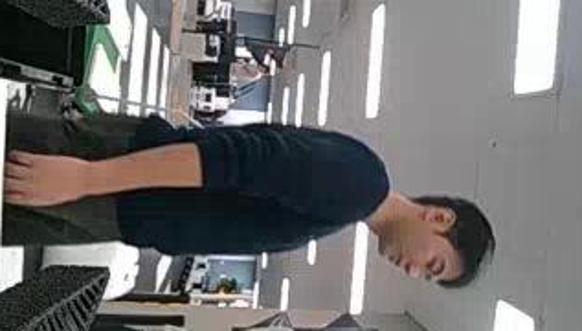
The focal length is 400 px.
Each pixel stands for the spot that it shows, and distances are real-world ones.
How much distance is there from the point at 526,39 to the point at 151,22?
13.525 feet

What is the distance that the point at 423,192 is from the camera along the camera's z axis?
3378 millimetres

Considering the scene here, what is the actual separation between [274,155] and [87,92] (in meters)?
1.877

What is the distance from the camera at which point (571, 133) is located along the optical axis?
78.29 inches

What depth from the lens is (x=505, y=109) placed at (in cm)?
246.4

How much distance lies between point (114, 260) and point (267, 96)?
570.2cm

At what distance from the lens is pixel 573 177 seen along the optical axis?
1969 millimetres

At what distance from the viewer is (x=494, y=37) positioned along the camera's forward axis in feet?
8.625

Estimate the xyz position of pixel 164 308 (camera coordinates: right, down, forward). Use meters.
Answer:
(-0.911, 1.019, 2.834)

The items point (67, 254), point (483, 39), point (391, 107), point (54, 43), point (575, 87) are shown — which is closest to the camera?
point (54, 43)

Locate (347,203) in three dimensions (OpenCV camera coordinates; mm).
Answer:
(124, 83, 905)

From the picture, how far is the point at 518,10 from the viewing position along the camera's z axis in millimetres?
2437

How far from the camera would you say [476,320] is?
8.572 feet

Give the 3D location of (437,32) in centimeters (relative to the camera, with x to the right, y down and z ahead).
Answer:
(121.1, -111.0, 334.1)

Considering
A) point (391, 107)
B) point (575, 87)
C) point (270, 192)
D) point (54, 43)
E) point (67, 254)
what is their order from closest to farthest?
point (54, 43) < point (270, 192) < point (575, 87) < point (67, 254) < point (391, 107)

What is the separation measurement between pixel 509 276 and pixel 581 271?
47.4cm

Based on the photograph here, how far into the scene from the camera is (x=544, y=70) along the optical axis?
6.919 ft

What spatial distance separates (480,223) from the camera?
1035 mm

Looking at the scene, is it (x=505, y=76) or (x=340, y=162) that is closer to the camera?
(x=340, y=162)

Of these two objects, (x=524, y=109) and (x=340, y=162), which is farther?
(x=524, y=109)

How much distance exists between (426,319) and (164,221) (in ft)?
9.193

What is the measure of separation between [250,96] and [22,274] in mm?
5856

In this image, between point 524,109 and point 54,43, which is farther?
point 524,109
